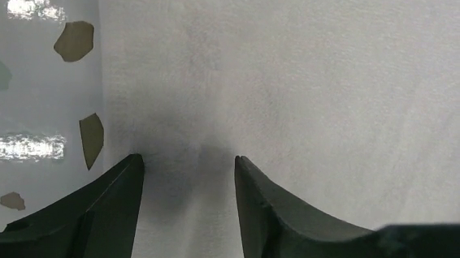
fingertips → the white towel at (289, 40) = 79 mm.
